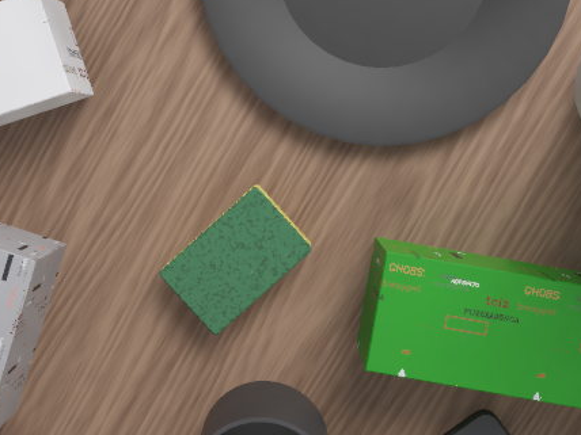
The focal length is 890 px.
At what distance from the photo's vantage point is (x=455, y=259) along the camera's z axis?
1.850 feet

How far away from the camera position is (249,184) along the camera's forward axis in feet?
2.005

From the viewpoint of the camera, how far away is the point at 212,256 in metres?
0.586

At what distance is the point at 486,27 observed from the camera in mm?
593

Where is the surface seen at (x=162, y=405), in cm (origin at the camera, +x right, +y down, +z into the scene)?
(-9.0, 13.3, 62.8)

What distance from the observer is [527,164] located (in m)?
0.610

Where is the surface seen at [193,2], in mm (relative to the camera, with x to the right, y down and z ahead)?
(-66, -147, 598)

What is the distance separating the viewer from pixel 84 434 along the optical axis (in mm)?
630

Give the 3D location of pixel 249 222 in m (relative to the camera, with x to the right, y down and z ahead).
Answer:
(-0.027, 0.004, 0.584)

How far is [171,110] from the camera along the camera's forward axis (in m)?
0.605

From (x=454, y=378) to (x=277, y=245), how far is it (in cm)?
13.8

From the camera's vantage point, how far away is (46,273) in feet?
1.902

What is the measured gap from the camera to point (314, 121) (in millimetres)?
592

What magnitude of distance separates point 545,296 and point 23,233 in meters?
0.343
